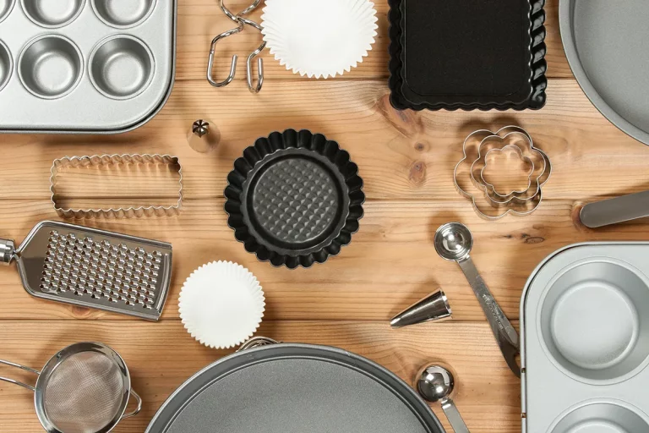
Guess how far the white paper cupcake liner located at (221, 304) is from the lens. Approx. 65.3 centimeters.
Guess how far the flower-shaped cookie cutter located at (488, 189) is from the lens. Approx. 67.6 centimeters.
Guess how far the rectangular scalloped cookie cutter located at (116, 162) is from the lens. Approx. 67.7 centimeters.
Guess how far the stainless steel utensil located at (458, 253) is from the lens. Approx. 66.5 centimeters.
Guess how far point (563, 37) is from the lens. Approx. 65.3 centimeters.
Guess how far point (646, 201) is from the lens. Approx. 61.2 centimeters.
